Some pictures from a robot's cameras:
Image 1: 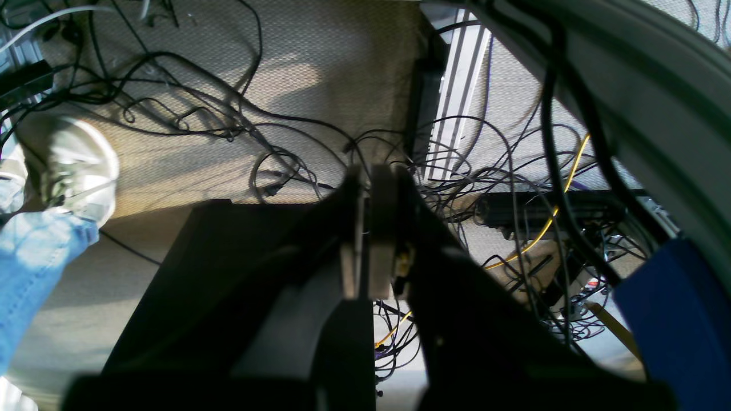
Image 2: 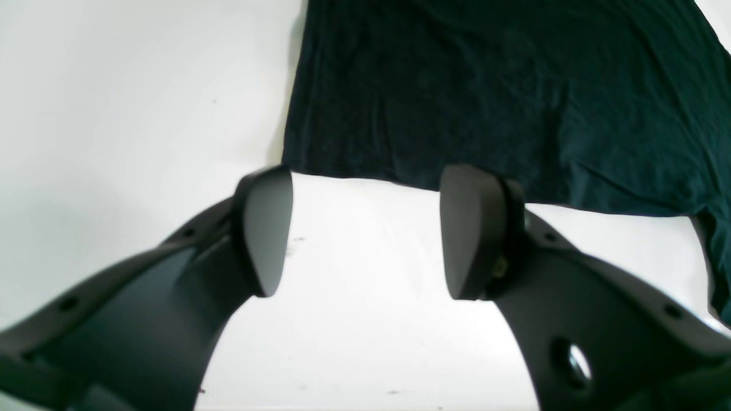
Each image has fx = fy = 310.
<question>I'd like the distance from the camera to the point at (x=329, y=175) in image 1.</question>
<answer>The point at (x=329, y=175) in image 1 lies at roughly 777 millimeters from the camera.</answer>
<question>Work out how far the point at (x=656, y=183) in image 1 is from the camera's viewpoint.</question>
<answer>Along the camera's viewing axis, the point at (x=656, y=183) in image 1 is 160 millimeters out.</answer>
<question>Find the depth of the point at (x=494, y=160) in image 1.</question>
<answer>Measured from the camera, the point at (x=494, y=160) in image 1 is 766 millimeters away.</answer>
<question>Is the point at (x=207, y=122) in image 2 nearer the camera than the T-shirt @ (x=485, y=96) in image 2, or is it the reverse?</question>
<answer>Of the point at (x=207, y=122) in image 2 and the T-shirt @ (x=485, y=96) in image 2, nearest the camera position is the point at (x=207, y=122) in image 2.</answer>
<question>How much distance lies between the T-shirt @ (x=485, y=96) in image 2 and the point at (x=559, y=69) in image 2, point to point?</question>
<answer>Straight-line distance, the T-shirt @ (x=485, y=96) in image 2 to the point at (x=559, y=69) in image 2: 127 millimeters.</answer>
